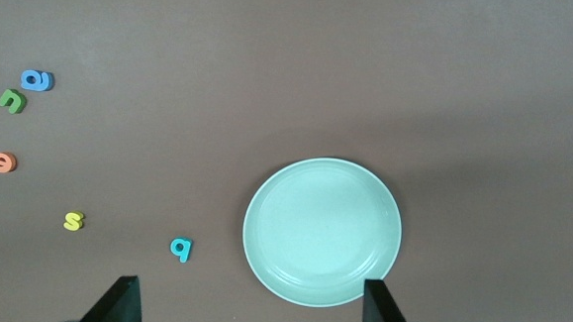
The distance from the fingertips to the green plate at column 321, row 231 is 34.4 centimetres.
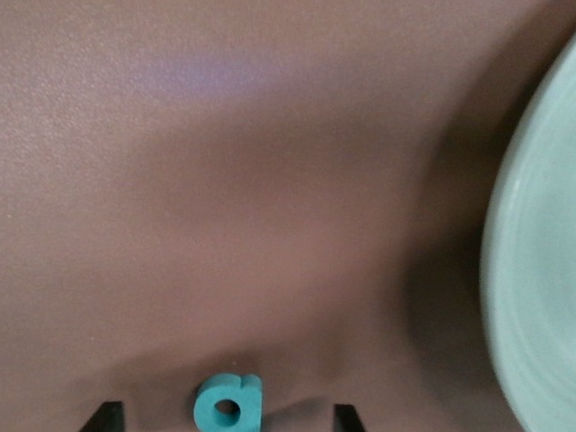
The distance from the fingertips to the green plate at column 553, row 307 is 12.2 centimetres.
